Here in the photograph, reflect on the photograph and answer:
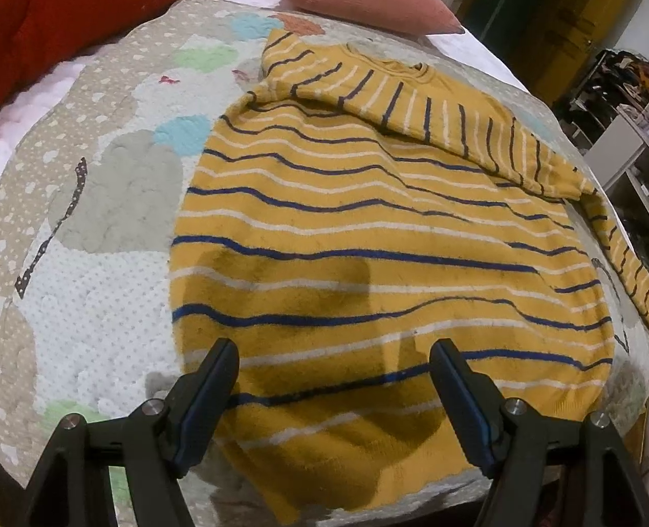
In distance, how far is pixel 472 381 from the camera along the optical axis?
82 millimetres

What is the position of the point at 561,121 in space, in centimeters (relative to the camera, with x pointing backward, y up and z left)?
(-175.9, 111.0, -185.2)

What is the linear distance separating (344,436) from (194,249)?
0.401ft

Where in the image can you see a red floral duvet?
(47,2)

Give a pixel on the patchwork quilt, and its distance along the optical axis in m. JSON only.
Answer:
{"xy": [98, 233], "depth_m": 0.160}

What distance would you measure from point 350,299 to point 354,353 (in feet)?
0.10

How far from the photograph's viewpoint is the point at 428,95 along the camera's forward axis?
1.122 feet

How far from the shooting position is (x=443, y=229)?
0.20 m

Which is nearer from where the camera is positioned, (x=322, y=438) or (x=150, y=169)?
(x=322, y=438)

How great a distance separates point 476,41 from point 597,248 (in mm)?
965

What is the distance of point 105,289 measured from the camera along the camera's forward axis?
0.14 meters

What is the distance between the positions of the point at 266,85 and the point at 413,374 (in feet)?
0.90

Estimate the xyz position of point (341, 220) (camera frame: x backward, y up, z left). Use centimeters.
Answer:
(-19.6, 2.7, -1.0)

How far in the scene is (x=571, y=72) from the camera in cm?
159.7

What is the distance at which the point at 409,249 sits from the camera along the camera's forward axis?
7.43 inches

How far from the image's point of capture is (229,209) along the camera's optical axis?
175 mm

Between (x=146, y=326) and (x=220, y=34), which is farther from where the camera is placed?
(x=220, y=34)

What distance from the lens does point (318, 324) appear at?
156 mm

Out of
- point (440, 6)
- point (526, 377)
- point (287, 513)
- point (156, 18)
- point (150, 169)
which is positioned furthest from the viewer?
point (440, 6)

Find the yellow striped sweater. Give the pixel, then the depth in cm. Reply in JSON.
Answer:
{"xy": [380, 243], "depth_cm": 18.5}
